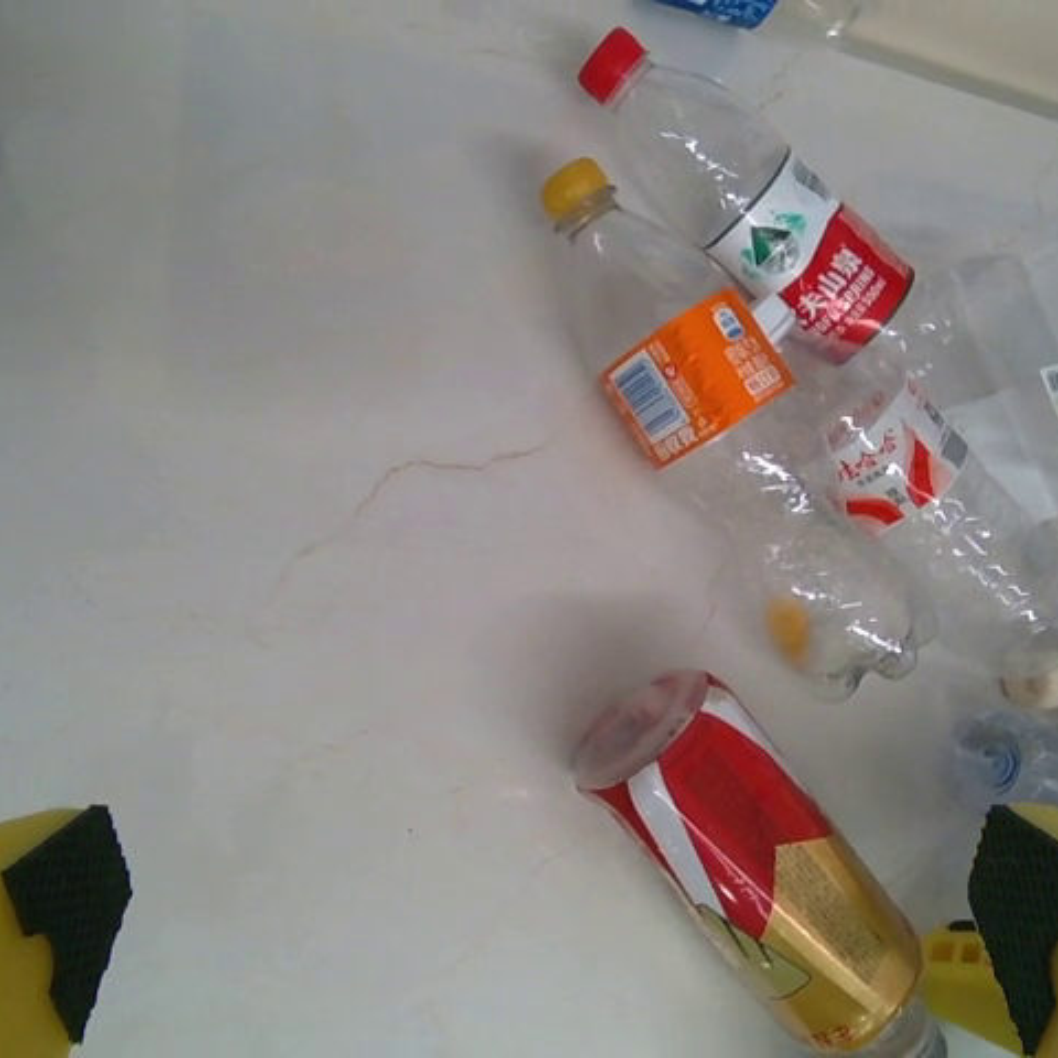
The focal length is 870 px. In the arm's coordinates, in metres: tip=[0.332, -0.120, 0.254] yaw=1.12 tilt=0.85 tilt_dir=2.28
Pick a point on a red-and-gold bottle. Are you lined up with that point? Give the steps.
Red-and-gold bottle: at (748, 860)
Where the gripper would land if it went straight down: (261, 819)
Error right in the image ≈ 0.155 m
Error up in the image ≈ -0.015 m
Image right, in the arm's axes = (cos(yaw), sin(yaw)) = (cos(1.12), sin(1.12)) = (0.436, 0.900)
Image up, in the arm's axes = (-sin(yaw), cos(yaw)) = (-0.900, 0.436)
Move = error right × image right + error up × image up = 0.155 × (0.436, 0.900) + (-0.015) × (-0.900, 0.436) = (0.081, 0.133) m
Target = tip + move = (0.332, -0.120) + (0.081, 0.133) = (0.413, 0.013) m
Distance to move = √(0.081² + 0.133²) = 0.156 m
Lined up (within 0.02 m)? 0.156 ≥ 0.02, so no
